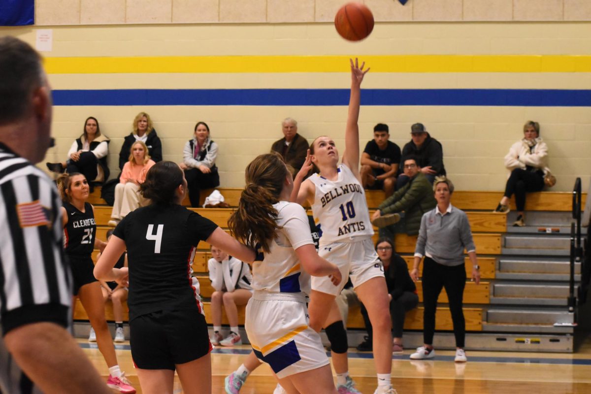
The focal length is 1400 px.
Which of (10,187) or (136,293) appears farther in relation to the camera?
(136,293)

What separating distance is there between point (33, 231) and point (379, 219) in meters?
16.2

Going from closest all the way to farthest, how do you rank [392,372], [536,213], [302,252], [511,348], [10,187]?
1. [10,187]
2. [302,252]
3. [392,372]
4. [511,348]
5. [536,213]

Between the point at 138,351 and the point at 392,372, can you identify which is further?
the point at 392,372

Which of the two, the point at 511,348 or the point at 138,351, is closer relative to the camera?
the point at 138,351

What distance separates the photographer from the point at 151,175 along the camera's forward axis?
737 cm

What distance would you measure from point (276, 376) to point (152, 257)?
2.85 ft

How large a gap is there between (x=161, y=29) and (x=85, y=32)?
4.62 ft

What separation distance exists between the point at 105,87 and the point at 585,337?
9592mm

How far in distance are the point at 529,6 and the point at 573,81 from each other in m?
1.39

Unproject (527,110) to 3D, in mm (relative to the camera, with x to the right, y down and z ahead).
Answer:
(3703, -1386, 22359)

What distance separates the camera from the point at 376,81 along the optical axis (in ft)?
74.9

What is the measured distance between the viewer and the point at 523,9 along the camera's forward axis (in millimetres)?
22391

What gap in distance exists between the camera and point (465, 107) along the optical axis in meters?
22.5

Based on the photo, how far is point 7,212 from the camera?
2793 millimetres

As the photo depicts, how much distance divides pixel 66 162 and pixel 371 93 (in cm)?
513

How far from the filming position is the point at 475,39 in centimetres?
2258

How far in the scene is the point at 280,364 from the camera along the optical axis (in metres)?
6.89

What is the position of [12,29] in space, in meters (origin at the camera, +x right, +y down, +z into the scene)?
(-4.95, -2.93, 24.47)

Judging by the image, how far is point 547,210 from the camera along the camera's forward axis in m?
21.0

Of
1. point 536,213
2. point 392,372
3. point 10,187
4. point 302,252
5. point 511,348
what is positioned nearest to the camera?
point 10,187

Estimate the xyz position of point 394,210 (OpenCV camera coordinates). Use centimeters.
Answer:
(137, 19, 1930)

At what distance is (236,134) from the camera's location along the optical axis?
926 inches
